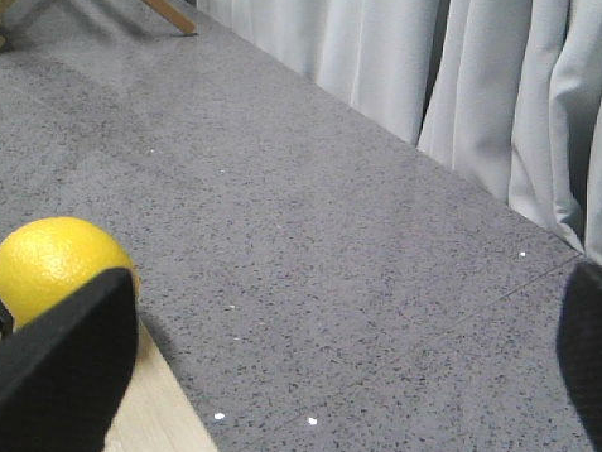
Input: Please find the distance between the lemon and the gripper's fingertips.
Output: 256 mm
